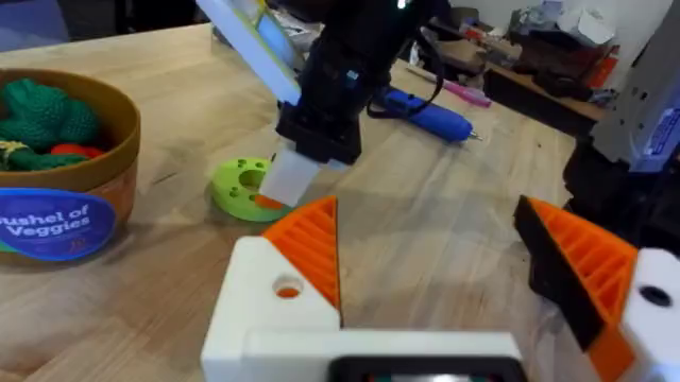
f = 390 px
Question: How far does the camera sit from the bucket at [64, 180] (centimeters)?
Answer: 23.9

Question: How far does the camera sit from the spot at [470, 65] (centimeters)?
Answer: 154.0

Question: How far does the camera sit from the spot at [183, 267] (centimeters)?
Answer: 32.1

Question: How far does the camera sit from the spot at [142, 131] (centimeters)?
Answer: 45.0

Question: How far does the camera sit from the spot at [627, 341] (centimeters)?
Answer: 10.0

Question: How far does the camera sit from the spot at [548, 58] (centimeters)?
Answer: 194.6

